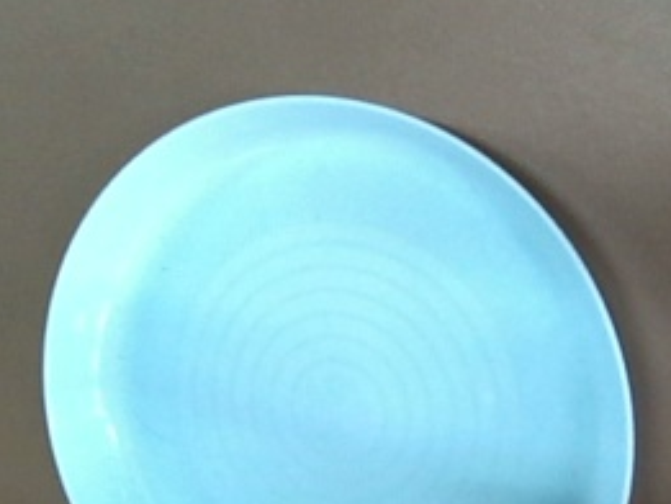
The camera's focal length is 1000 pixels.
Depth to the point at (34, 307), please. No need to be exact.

0.35 m

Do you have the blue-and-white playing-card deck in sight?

no

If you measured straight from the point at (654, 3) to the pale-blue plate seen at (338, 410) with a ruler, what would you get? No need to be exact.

0.15 m

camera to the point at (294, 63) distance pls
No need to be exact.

0.30 m

